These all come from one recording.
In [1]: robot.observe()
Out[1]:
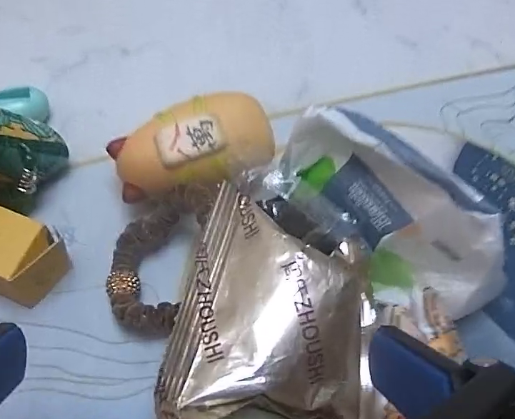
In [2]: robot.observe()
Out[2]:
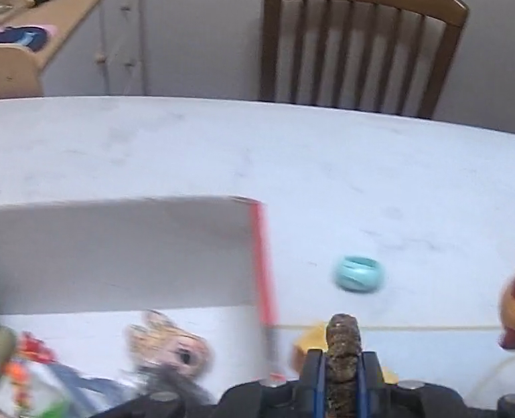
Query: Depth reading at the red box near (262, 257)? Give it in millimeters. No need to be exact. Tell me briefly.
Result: Close to 280 millimeters.
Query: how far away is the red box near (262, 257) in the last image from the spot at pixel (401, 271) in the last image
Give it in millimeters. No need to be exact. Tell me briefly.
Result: That's roughly 186 millimeters.
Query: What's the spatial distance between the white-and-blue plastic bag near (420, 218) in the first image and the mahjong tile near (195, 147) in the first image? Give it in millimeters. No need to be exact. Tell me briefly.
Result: Somewhere around 101 millimeters.
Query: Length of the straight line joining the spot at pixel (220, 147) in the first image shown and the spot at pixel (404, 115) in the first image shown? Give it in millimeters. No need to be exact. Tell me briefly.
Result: 143 millimeters
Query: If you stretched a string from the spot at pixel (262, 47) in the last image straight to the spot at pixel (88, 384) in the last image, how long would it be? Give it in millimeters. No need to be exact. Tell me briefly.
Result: It comes to 933 millimeters.
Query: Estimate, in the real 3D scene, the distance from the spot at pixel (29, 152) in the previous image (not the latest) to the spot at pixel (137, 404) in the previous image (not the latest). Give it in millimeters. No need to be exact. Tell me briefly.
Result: The distance is about 126 millimeters.
